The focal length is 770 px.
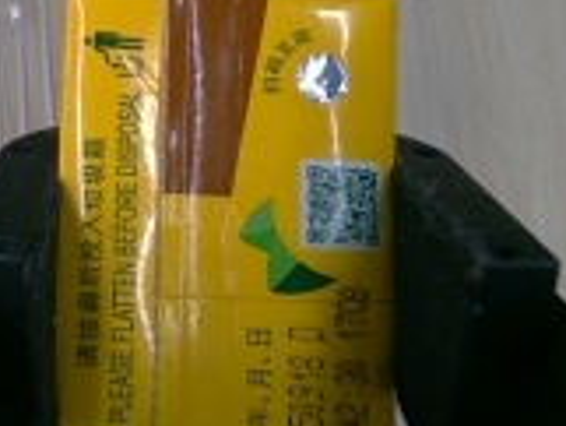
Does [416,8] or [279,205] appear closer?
[279,205]

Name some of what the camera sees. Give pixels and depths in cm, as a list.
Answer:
- yellow carton (223, 251): 7.2 cm

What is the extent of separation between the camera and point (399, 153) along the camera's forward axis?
0.082 meters

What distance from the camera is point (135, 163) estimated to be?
0.071 m

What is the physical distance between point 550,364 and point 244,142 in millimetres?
32

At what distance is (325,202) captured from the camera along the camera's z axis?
0.248 feet

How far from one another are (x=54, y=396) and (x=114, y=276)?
12mm

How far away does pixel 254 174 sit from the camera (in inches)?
2.89

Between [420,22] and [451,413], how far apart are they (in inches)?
11.27

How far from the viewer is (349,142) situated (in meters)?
0.076

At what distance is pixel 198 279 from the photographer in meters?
0.072

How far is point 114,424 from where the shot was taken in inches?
2.76

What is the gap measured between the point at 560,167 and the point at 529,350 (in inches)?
11.63

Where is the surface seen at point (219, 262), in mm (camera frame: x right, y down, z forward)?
(-6, 5, 72)

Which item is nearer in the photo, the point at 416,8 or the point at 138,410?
the point at 138,410

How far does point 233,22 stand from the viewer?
0.239 ft

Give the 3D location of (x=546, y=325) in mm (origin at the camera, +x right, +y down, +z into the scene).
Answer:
(22, 9, 71)
